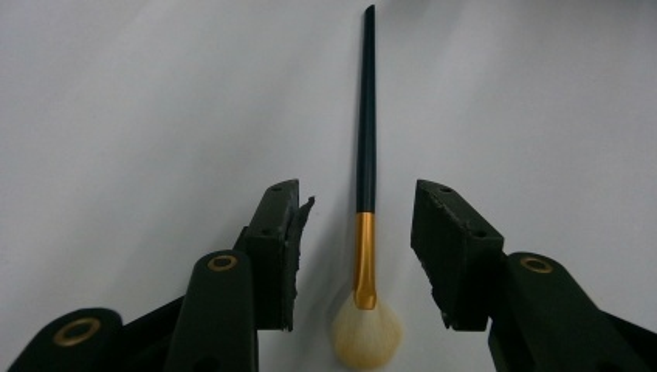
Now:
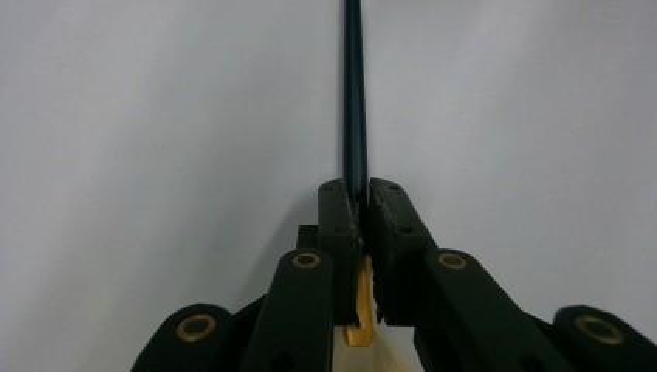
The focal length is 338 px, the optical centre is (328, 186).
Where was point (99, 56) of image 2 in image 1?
[159, 72]
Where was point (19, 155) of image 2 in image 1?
[86, 146]
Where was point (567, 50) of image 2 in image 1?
[521, 89]
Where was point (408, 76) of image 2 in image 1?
[405, 101]
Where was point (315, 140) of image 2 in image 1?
[334, 145]
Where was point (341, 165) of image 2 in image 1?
[355, 169]
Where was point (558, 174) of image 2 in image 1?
[519, 177]
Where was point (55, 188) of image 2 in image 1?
[115, 174]
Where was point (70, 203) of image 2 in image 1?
[128, 187]
